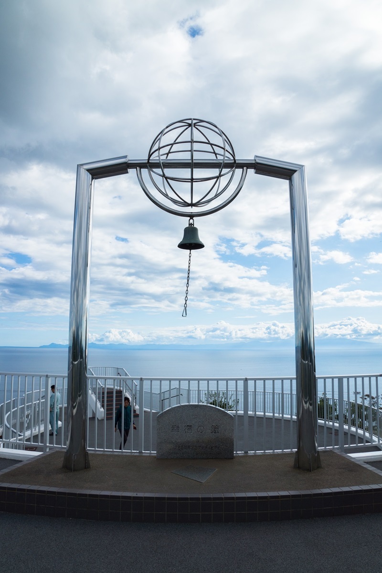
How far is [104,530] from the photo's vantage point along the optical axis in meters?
3.92

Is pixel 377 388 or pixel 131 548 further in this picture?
pixel 377 388

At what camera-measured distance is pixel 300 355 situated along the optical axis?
5.34m

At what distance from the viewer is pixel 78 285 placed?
5406mm

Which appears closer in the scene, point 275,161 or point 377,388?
point 275,161

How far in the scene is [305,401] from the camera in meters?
5.30

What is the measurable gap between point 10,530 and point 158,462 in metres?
2.07

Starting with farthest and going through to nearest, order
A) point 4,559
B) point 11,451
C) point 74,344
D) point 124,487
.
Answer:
point 11,451, point 74,344, point 124,487, point 4,559

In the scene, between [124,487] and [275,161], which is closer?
[124,487]

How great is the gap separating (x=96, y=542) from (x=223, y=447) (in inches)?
95.2

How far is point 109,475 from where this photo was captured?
4926mm

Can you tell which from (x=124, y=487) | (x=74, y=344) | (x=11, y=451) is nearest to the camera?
(x=124, y=487)

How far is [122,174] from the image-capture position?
19.1ft

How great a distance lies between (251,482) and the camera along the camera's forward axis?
461 cm

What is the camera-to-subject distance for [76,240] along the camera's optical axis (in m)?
5.48

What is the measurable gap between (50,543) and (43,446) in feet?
9.96

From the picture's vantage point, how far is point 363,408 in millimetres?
6910

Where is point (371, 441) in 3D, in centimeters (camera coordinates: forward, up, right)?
(670, -265, 308)

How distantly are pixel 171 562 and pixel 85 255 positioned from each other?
374 centimetres

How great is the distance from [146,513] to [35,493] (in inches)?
50.5

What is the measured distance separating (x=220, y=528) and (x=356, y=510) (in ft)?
5.09

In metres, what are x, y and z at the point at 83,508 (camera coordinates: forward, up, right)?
(4.21, -2.38, -1.15)

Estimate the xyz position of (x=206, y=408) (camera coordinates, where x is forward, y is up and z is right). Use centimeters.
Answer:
(578, -179, 23)
